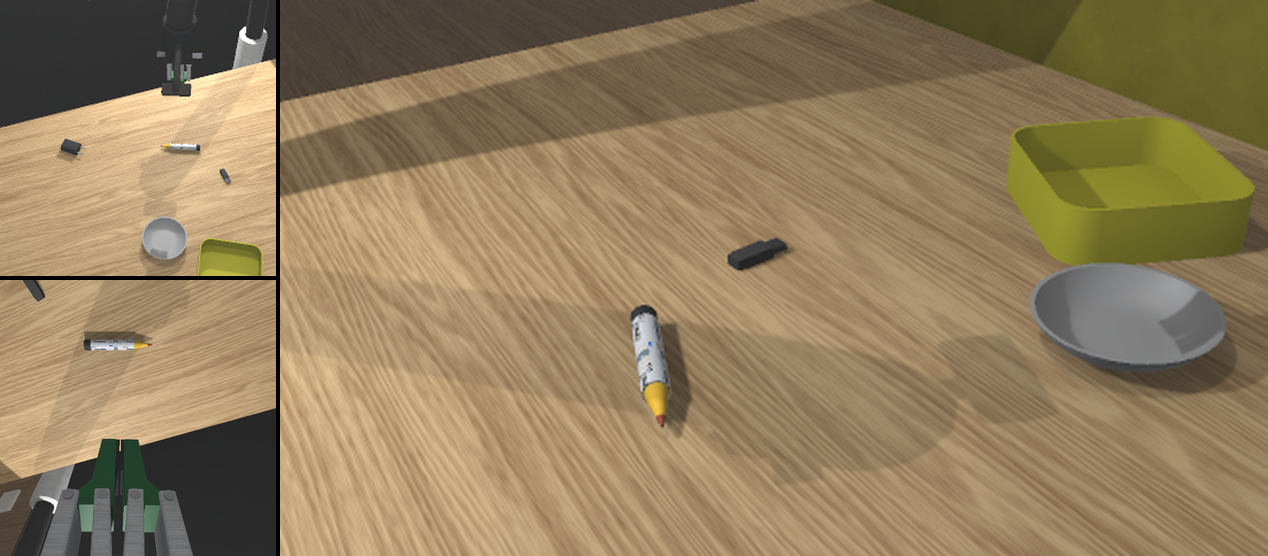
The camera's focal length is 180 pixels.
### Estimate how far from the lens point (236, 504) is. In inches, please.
21.3 inches

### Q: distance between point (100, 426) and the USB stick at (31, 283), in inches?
10.5 inches

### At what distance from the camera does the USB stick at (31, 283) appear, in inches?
9.6 inches

